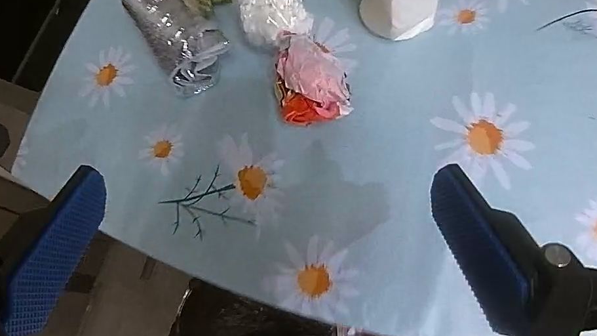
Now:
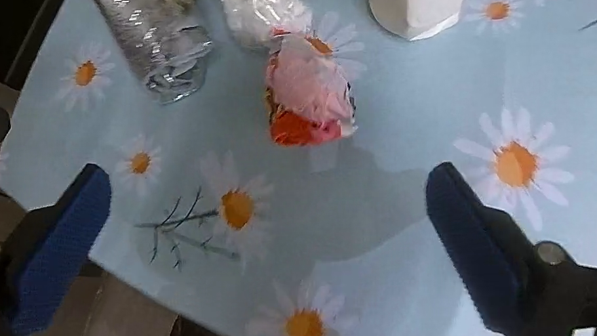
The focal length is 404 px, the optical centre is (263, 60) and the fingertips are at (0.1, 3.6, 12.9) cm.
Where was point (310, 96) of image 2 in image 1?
[315, 81]
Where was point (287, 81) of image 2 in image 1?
[296, 69]
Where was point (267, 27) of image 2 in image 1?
[277, 30]
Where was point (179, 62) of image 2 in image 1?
[202, 58]
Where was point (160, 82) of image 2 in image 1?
[185, 76]
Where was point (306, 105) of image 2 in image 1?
[312, 88]
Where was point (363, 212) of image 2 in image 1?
[359, 180]
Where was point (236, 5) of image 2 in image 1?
[250, 11]
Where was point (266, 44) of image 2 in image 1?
[276, 43]
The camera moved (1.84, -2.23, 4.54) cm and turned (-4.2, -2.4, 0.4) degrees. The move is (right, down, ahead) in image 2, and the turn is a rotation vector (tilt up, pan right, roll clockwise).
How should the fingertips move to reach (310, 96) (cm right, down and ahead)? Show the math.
Match in image 1: (315, 81)
Lens distortion: small
With the camera's turn undone = (315, 81) rotated by (4.2, 2.4, -0.4) degrees = (332, 51)
Disparity in y = 51 - 96 = -45 px
Pixels from centre = 51 - 60 = -9 px
Depth = (focal length * move down - pixels from centre * move ahead) / disparity = (404 * (-2.23) - (-9) * 4.54) / (-45) = (-900.92 - (-40.86)) / (-45) = -860.06 / (-45) = 19.1 cm
Right of the camera = (x - centre x) * depth / focal length = (310 - 263) * 19.1 / 404 = 2.2 cm
Down from the camera = (y - centre y) * depth / focal length = (96 - 60) * 19.1 / 404 = 1.7 cm
Offset = (right, down, depth) - fingertips = (2.2, 1.7, 19.1) - (0.1, 3.6, 12.9) = (2.1, -1.9, 6.2) cm
Is that point where the fingertips would close? no
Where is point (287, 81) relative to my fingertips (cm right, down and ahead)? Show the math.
Match in image 1: (296, 69)
Lens distortion: small
With the camera's turn undone = (296, 69) rotated by (4.2, 2.4, -0.4) degrees = (313, 39)
Disparity in y = 39 - 81 = -42 px
Pixels from centre = 39 - 60 = -21 px
Depth = (focal length * move down - pixels from centre * move ahead) / disparity = (404 * (-2.23) - (-21) * 4.54) / (-42) = (-900.92 - (-95.34)) / (-42) = -805.58 / (-42) = 19.2 cm
Right of the camera = (x - centre x) * depth / focal length = (287 - 263) * 19.2 / 404 = 1.1 cm
Down from the camera = (y - centre y) * depth / focal length = (81 - 60) * 19.2 / 404 = 1.0 cm
Offset = (right, down, depth) - fingertips = (1.1, 1.0, 19.2) - (0.1, 3.6, 12.9) = (1.0, -2.6, 6.3) cm
Is that point where the fingertips would close? no
